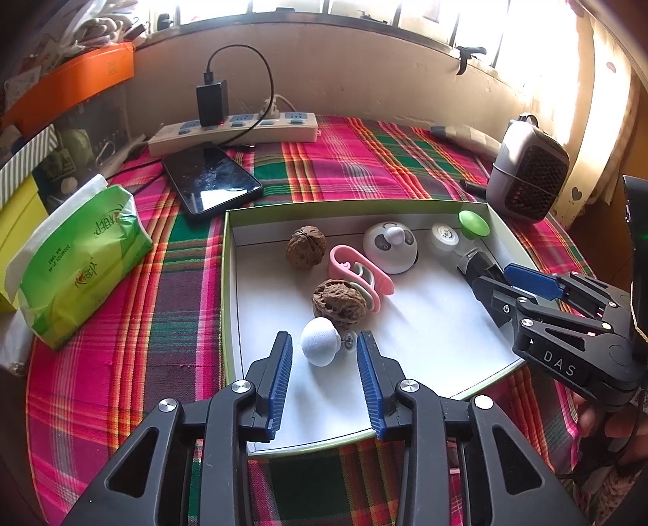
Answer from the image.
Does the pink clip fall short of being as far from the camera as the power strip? yes
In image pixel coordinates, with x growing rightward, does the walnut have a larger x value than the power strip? yes
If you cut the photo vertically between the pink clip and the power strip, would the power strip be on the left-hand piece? yes
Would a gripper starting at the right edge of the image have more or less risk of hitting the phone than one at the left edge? less
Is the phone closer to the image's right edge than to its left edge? no
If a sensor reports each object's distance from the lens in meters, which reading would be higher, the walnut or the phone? the phone
